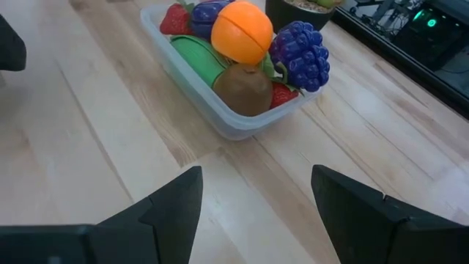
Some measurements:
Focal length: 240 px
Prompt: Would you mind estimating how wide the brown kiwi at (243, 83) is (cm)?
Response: I'd estimate 4.6 centimeters.

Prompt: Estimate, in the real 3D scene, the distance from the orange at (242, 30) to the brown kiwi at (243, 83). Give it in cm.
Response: I'd say 4.3 centimeters.

